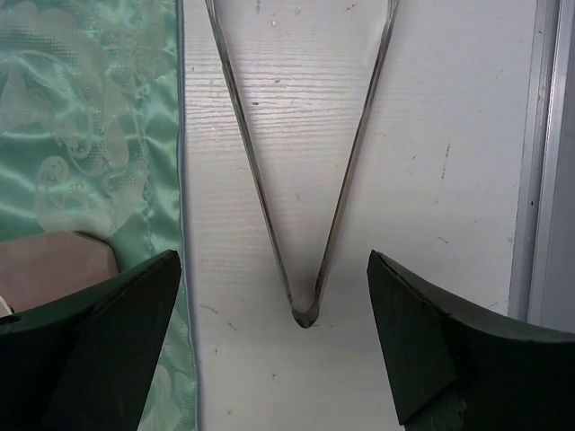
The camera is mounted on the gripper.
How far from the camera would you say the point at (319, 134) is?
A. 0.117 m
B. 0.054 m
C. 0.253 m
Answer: C
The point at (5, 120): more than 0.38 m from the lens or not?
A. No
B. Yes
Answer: A
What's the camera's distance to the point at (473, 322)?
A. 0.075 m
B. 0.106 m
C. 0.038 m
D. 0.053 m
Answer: A
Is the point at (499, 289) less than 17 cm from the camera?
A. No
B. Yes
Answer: A
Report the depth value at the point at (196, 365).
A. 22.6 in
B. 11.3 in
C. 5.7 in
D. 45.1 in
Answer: B
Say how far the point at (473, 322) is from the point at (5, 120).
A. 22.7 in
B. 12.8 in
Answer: B
